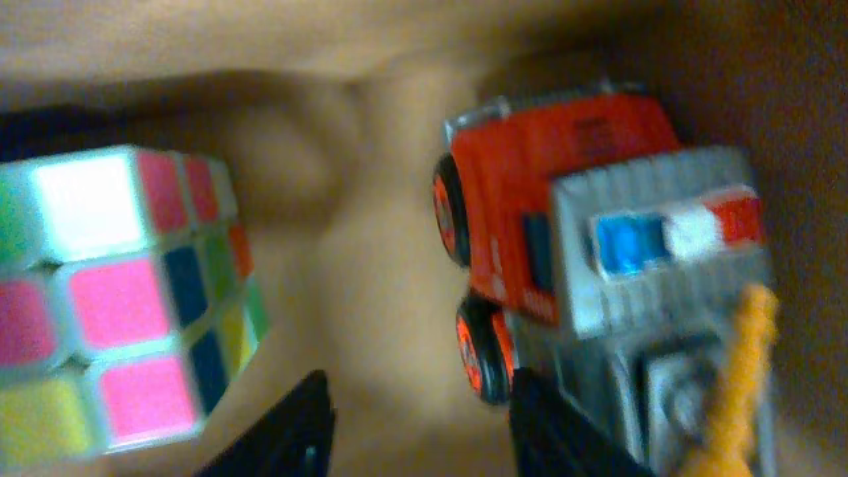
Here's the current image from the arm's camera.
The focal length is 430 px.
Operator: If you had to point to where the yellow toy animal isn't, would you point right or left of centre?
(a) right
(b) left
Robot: b
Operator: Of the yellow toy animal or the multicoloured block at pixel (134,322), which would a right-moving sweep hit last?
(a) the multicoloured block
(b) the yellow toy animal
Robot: b
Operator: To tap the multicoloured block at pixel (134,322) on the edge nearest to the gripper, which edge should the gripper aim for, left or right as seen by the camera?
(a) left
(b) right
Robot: b
